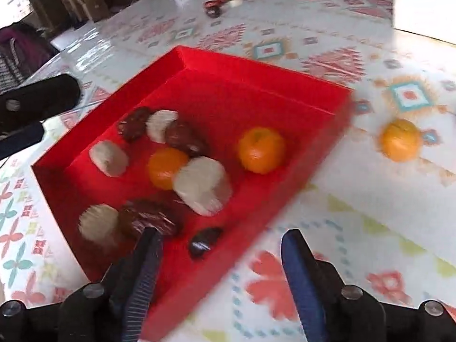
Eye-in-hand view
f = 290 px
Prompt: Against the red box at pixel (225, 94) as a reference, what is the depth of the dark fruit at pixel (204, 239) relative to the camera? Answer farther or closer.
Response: closer

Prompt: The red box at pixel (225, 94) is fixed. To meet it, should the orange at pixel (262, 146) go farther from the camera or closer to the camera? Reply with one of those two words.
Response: farther

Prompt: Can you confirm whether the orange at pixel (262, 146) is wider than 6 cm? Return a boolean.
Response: false

